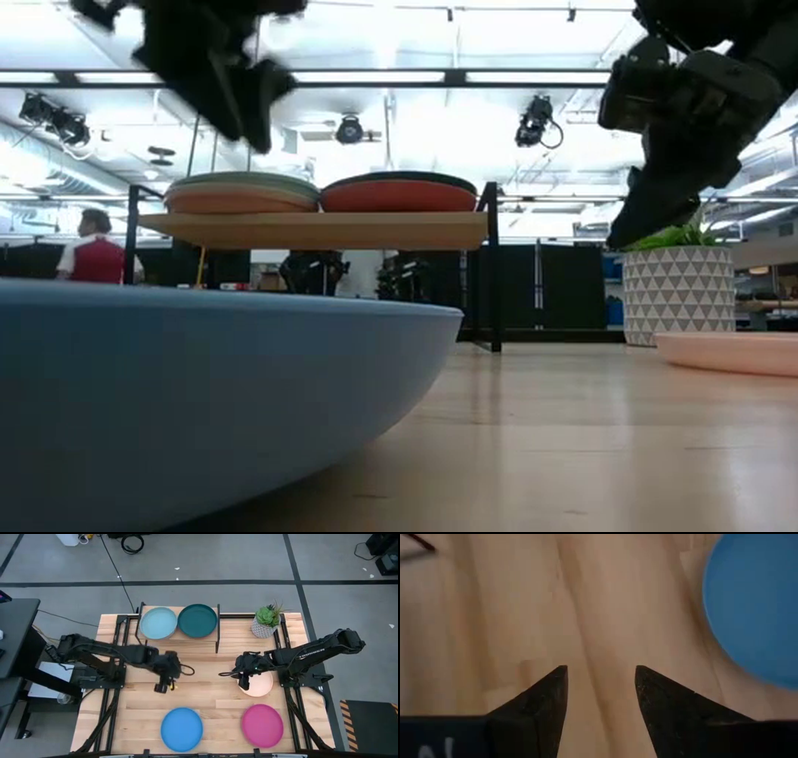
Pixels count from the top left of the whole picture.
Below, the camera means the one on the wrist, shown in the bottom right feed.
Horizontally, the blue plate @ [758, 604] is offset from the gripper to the right.
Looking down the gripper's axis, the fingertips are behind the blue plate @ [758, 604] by 14 cm.
